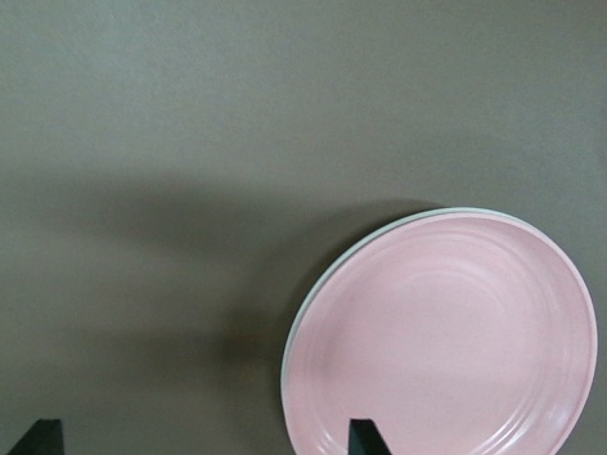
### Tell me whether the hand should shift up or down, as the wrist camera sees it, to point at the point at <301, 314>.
Up

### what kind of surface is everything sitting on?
it's a plain, smooth grey surface, probably a tabletop.

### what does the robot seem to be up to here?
it may be getting ready to pick up or stack plates, though a single photo doesn't make that certain.

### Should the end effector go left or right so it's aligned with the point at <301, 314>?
Right

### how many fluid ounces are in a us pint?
16 fluid ounces

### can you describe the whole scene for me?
a round pink plate sits towards the lower right, with the pale rim of what looks like another plate showing beneath it. the rest is mostly bare grey surface with soft shadows falling to the left. two dark gripper tips poke in at the bottom edge.

